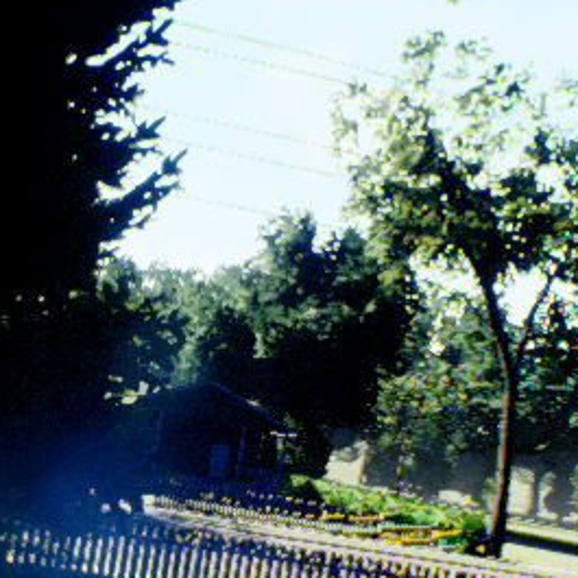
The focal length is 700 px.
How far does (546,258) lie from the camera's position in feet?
130

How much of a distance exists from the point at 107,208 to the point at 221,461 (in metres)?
35.0

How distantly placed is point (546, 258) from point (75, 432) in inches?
1316

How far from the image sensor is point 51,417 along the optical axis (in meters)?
9.84

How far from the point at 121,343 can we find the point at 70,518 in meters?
2.66

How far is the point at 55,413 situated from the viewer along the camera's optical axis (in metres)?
9.87

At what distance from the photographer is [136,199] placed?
38.5ft

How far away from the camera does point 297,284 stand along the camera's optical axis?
58.3m

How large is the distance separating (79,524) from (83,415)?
2203 mm

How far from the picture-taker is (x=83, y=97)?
31.7 ft

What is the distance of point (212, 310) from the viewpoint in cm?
6267

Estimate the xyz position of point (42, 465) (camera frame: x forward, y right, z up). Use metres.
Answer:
(9.94, -3.76, -2.68)

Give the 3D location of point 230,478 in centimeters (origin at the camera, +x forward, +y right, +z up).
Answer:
(4446, -384, -1239)

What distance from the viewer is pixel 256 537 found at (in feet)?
78.2

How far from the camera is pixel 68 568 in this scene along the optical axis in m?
11.2

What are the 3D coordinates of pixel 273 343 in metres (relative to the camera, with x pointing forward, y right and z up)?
(53.19, -1.41, -4.28)
